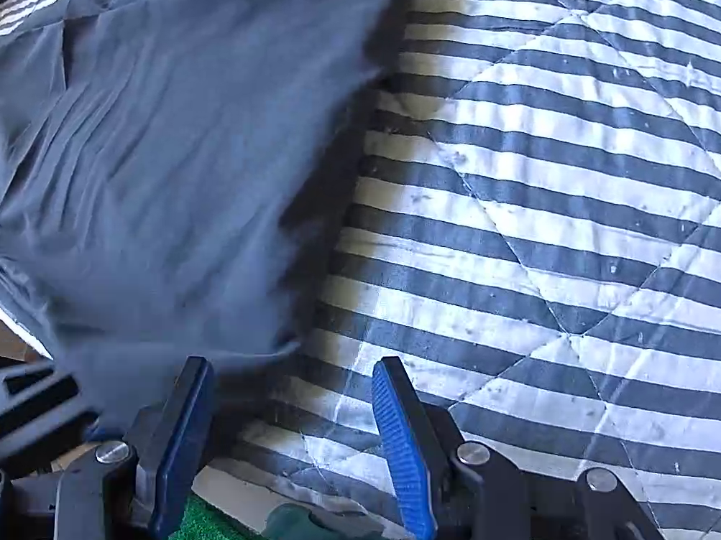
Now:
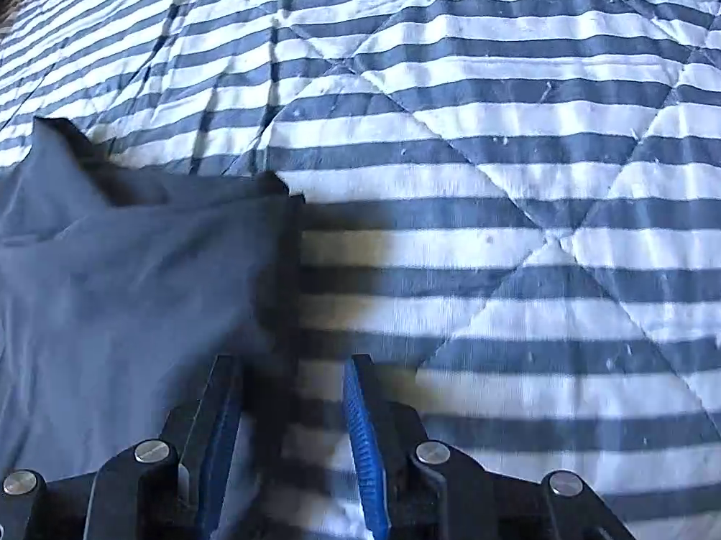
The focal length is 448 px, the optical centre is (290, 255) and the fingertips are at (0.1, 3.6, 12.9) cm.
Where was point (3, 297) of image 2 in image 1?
[141, 38]
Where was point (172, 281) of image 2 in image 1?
out of view
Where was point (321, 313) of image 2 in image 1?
[427, 33]
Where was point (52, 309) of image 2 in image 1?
[204, 28]
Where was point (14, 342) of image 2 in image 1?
[147, 68]
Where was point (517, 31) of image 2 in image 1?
out of view
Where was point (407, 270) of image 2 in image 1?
[486, 17]
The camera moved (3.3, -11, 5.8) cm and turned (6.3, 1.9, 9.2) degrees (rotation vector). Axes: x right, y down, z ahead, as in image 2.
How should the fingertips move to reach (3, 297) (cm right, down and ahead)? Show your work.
Match in image 1: (141, 38)
Lens distortion: too large to triangulate
Depth: about 19.3 cm
Right of the camera: about -14.6 cm
Down from the camera: about 2.1 cm
From the fingertips = (right, down, depth) - fingertips = (-14.6, 2.1, 19.3) - (0.1, 3.6, 12.9) = (-14.7, -1.5, 6.4) cm
Between the fingers? no
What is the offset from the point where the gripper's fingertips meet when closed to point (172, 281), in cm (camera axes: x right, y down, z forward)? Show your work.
Match in image 1: out of view, so can't triangulate
Depth: about 13.7 cm
Right of the camera = (x - centre x) * depth / focal length = (172 - 290) * 13.7 / 448 = -3.6 cm
Down from the camera = (y - centre y) * depth / focal length = (281 - 255) * 13.7 / 448 = 0.8 cm
From the fingertips = (right, down, depth) - fingertips = (-3.6, 0.8, 13.7) - (0.1, 3.6, 12.9) = (-3.7, -2.8, 0.8) cm
Between the fingers? no
